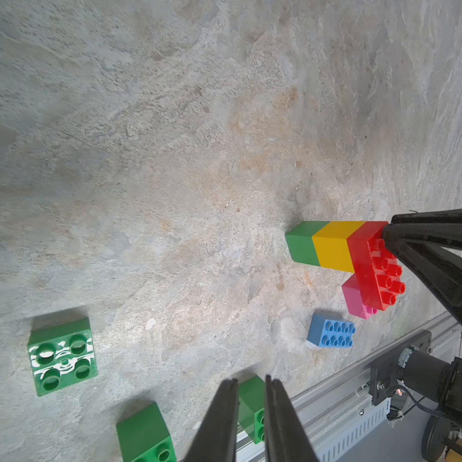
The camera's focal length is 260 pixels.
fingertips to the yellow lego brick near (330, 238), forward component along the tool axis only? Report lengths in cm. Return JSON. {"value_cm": 14.1}
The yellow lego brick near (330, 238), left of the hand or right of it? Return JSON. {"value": "right"}
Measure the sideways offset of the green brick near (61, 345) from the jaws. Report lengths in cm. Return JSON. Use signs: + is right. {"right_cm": -11.6}
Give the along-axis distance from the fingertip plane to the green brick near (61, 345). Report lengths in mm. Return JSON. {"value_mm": 52}
